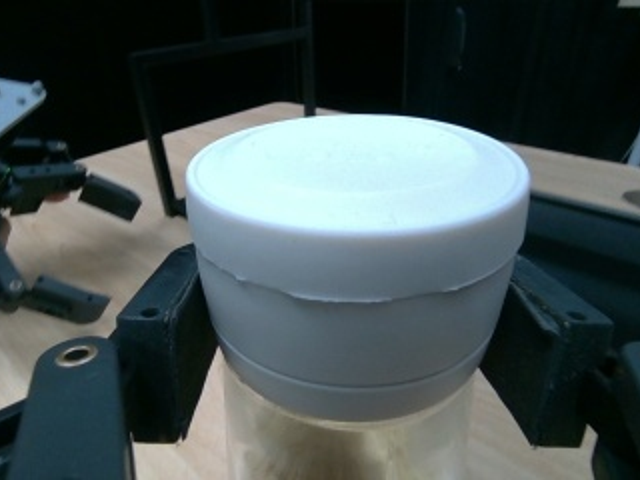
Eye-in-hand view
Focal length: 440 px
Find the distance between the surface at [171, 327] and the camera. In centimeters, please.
6.8
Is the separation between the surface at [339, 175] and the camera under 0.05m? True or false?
false
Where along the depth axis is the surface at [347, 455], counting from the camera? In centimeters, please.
7.4
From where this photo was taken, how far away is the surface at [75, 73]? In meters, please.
0.912
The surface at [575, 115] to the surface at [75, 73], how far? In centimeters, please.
188.1
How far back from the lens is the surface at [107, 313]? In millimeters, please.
250
